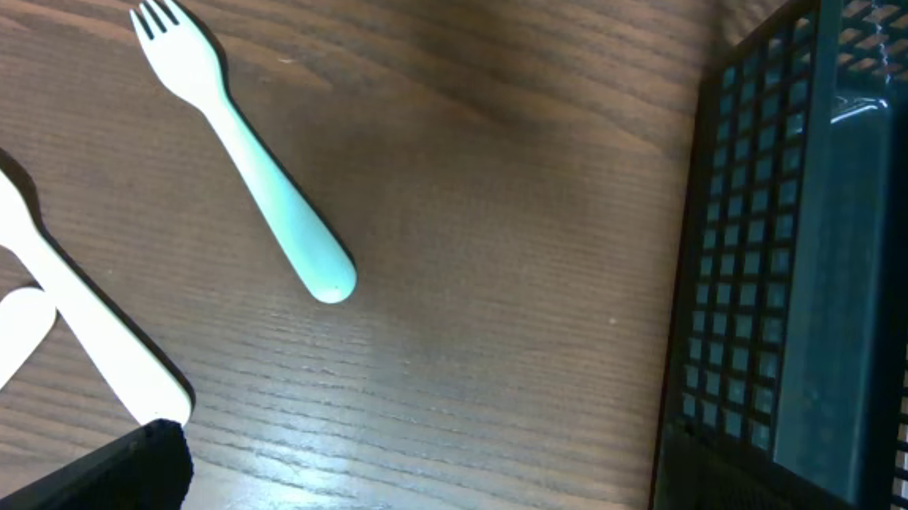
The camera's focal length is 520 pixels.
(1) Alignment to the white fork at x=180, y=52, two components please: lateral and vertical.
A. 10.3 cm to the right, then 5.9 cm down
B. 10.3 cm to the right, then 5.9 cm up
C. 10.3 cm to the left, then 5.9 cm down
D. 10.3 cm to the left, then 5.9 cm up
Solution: D
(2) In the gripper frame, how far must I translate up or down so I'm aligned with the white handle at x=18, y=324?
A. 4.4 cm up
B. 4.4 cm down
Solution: B
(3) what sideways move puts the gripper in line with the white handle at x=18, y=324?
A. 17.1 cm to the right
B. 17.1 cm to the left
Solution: B
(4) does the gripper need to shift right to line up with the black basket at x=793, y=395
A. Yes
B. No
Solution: A
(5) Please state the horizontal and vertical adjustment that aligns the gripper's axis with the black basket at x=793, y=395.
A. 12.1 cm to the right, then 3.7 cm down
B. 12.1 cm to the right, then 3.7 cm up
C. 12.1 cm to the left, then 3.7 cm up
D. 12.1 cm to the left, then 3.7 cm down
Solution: A
